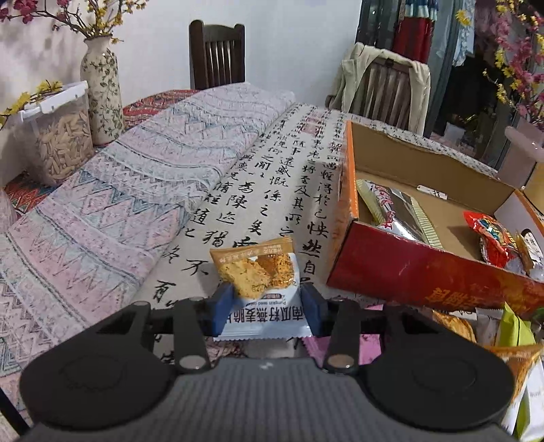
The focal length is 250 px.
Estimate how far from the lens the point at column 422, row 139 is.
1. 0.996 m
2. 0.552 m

2

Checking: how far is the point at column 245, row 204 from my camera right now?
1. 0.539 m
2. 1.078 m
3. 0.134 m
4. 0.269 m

4

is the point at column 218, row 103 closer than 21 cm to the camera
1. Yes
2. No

2

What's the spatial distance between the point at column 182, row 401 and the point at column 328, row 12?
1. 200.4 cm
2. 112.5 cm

1

